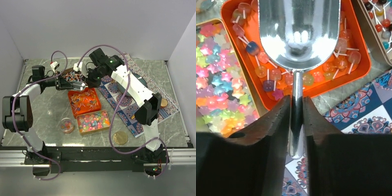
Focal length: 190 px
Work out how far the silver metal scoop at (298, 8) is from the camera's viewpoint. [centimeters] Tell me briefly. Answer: Somewhere near 15.0 cm.
